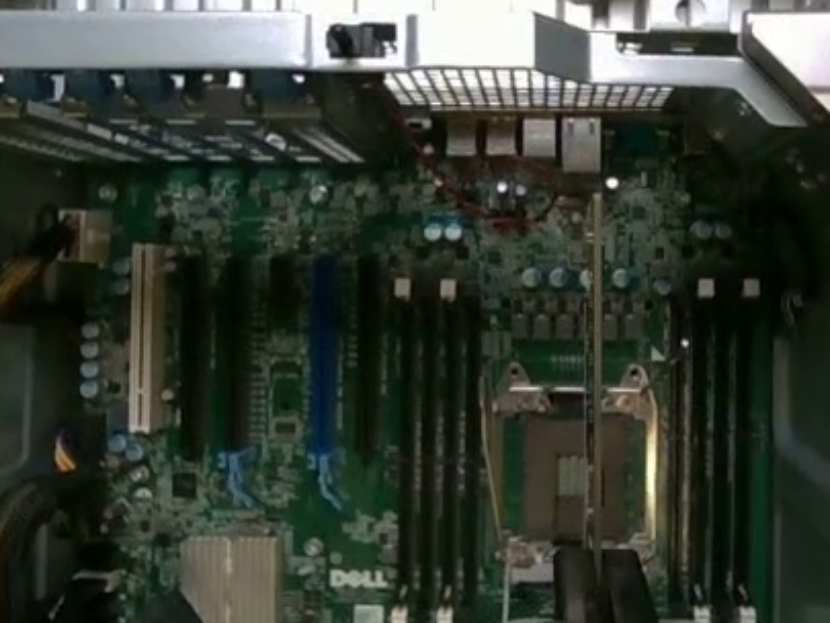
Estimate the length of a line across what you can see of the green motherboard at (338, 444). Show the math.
Physical size ≈ 30.9 cm
Opposite edges: (107, 464), (769, 408)
Size in the image = √((769 − 107)² + (464 − 408)²) = 664 px
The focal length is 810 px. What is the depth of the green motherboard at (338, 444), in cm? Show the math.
Depth = focal length × physical size / size in the image = 810 × 30.9 / 664 = 37.7 cm
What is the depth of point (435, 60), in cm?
22.9
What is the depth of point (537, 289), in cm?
37.9
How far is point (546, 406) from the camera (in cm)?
37.6
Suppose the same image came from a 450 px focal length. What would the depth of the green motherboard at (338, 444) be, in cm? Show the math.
Depth = focal length × physical size / size in the image = 450 × 30.9 / 664 = 20.9 cm
